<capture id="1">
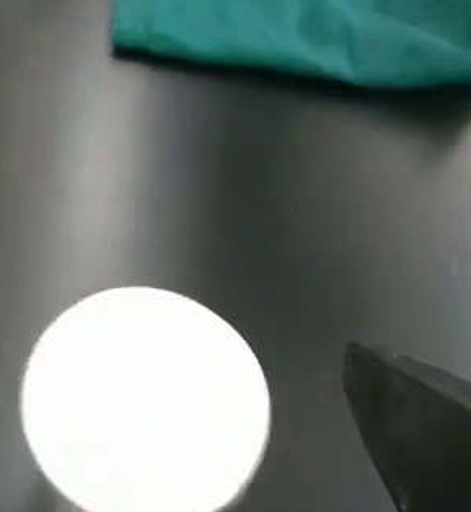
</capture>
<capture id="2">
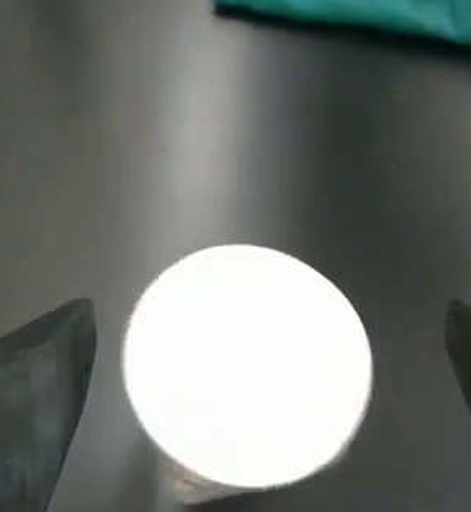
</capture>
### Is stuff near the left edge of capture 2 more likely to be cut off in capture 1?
Yes.

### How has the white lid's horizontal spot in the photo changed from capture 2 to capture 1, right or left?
Left.

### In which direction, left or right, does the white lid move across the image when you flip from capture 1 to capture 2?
Right.

